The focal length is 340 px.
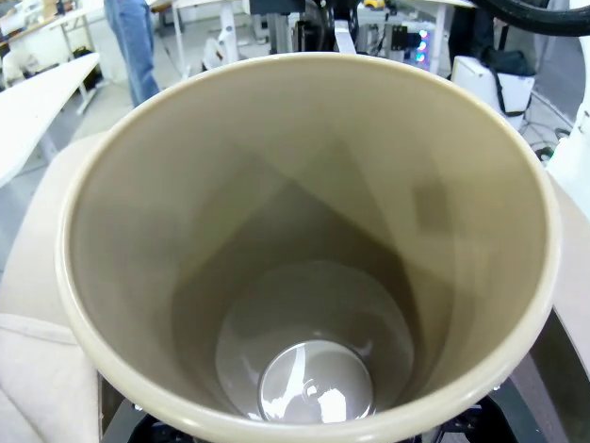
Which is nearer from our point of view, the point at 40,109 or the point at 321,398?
the point at 321,398

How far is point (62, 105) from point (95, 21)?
9.306ft

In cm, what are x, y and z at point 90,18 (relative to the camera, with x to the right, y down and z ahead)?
(-190.9, -192.9, 237.8)

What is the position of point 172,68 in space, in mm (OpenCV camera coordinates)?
(-1093, -1386, 2724)

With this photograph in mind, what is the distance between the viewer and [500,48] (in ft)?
6.869

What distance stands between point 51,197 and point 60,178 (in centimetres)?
3.5

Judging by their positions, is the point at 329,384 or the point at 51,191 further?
the point at 51,191

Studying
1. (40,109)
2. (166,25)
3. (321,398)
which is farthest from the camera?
(166,25)

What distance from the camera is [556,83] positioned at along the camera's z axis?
2.177 m

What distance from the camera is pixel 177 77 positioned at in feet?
8.348

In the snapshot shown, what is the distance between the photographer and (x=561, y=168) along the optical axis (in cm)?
43.4

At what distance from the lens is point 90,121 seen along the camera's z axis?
2.356 meters

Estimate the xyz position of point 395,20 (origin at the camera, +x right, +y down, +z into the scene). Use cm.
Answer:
(52.3, -107.3, 153.7)

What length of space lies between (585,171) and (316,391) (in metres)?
0.519

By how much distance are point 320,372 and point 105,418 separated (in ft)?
0.439

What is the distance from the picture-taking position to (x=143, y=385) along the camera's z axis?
0.211 feet

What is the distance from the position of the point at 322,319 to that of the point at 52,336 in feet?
0.660

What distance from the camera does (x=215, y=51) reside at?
1.605m

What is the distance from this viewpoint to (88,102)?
2.564 metres

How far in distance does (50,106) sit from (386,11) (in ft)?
5.298

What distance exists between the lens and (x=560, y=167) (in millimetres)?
438

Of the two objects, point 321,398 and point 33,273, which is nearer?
point 321,398

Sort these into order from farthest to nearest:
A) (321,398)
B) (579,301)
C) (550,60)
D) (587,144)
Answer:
(550,60) → (587,144) → (579,301) → (321,398)
